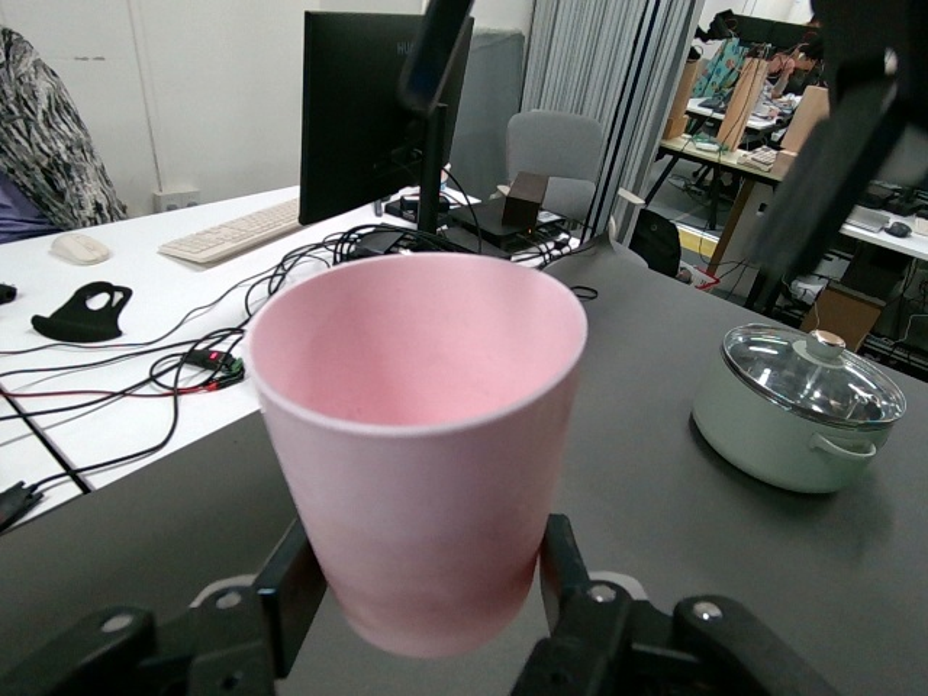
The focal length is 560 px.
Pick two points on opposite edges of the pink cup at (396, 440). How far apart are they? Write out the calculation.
Actual span ≈ 9.4 cm
Edges: (359, 632), (433, 254)
Span in pixels = √((433 − 359)² + (632 − 254)²) = 385 px
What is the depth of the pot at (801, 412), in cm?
76.2
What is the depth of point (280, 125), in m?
2.502
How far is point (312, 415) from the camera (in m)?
0.091
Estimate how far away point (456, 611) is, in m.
0.122
